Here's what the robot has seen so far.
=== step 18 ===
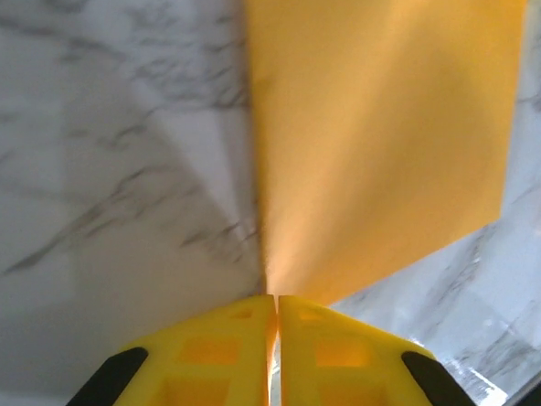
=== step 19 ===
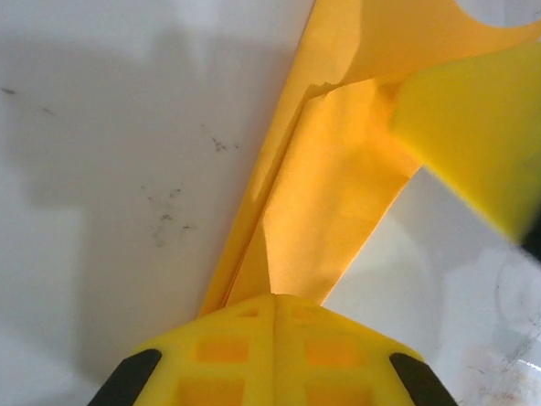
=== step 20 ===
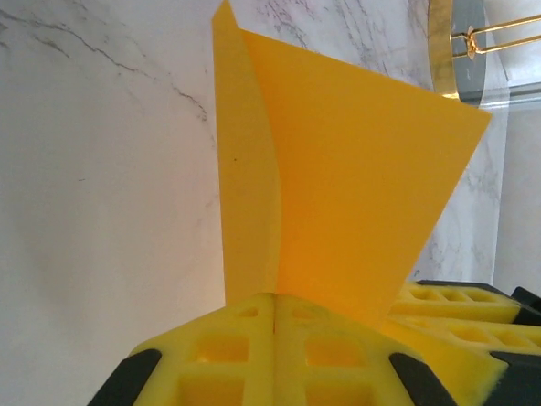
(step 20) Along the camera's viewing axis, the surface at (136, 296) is 0.126 m out.
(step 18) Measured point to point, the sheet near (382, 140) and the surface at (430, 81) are 0.021 m apart.
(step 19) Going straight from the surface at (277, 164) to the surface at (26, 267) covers 0.055 m.
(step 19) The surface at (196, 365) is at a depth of 0.060 m.
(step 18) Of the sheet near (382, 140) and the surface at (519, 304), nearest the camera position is the sheet near (382, 140).
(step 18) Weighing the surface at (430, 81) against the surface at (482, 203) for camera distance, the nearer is the surface at (430, 81).
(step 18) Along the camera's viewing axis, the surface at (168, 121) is 0.061 m out.
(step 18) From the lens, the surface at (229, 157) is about 0.070 m away.
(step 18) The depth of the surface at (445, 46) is 0.093 m.
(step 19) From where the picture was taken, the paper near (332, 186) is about 0.097 m away.
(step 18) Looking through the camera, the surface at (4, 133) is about 0.049 m away.
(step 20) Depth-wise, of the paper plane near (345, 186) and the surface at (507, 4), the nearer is the paper plane near (345, 186).
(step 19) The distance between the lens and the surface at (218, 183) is 0.080 m.
